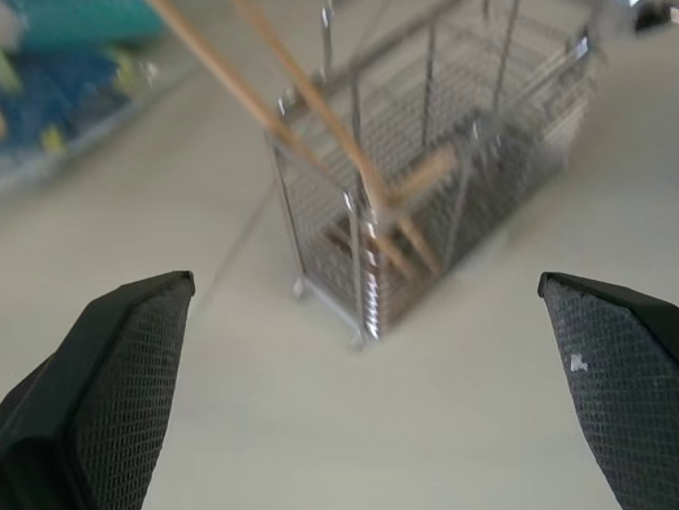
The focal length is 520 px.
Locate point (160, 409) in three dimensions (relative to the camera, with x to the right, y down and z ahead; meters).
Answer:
(-0.029, 0.025, 0.082)

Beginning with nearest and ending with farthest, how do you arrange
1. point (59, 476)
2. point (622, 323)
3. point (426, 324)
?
point (59, 476) < point (622, 323) < point (426, 324)

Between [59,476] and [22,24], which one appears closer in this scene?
[59,476]

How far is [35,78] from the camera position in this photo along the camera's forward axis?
418 mm

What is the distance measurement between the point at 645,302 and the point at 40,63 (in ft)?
1.597

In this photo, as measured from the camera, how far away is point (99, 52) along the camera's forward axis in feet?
1.456

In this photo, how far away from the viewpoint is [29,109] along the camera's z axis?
16.16 inches

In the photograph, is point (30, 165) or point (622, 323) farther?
point (30, 165)

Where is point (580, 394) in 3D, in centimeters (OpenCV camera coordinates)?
(4.3, 2.5, 9.2)

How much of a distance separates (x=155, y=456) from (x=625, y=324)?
74 mm

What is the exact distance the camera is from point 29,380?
6.3cm

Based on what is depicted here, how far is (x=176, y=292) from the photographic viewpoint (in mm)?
91

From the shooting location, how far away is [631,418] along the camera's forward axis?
0.249 ft

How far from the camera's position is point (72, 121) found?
1.392ft

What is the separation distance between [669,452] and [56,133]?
0.460 metres

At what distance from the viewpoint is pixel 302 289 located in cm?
34.7

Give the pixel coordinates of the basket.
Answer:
(449, 185)
